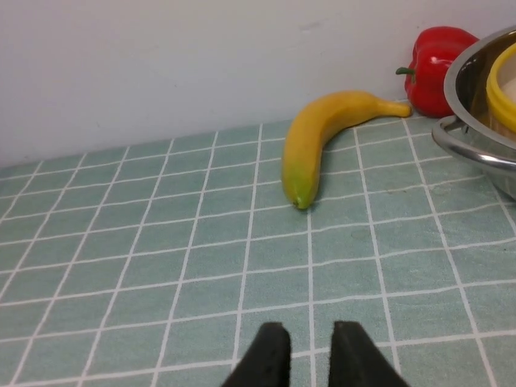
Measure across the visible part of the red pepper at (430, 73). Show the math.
Actual size ≈ 7.7 cm
Edge pixels: (417, 110), (447, 26)
Size in pixels = √((447 − 417)² + (110 − 26)²) = 89 px
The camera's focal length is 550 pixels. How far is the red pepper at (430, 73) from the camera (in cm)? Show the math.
Depth = focal length × actual size / size in pixels = 550 × 7.7 / 89 = 47.6 cm
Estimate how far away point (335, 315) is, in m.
0.335
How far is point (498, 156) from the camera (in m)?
0.324
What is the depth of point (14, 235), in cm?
46.0
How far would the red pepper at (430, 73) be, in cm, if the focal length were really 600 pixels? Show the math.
Depth = focal length × actual size / size in pixels = 600 × 7.7 / 89 = 51.9 cm
